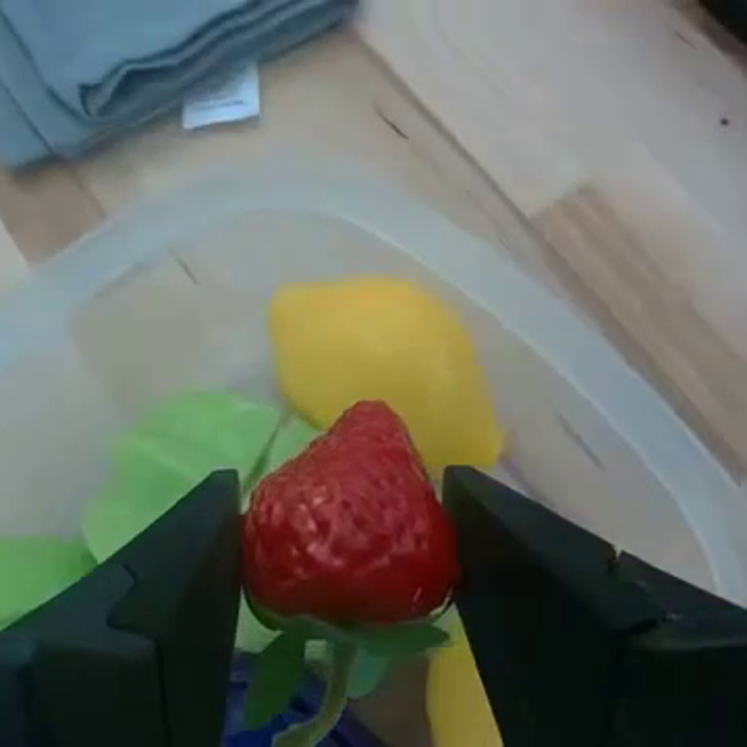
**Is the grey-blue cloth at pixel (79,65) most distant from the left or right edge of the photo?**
right

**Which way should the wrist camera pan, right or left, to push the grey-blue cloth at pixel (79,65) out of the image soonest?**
right

